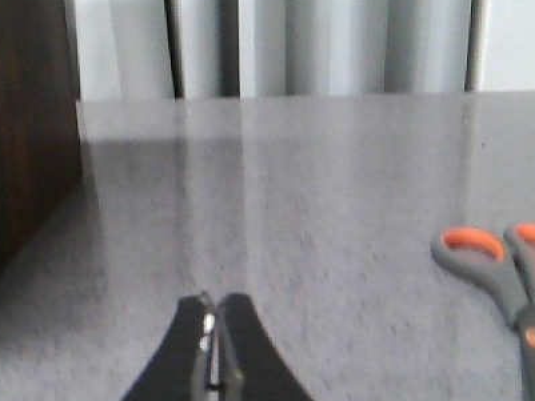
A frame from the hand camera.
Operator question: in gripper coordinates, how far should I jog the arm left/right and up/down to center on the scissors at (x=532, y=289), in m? 0.15m to the right and 0.10m down.
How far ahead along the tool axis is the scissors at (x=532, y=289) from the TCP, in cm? 17cm.
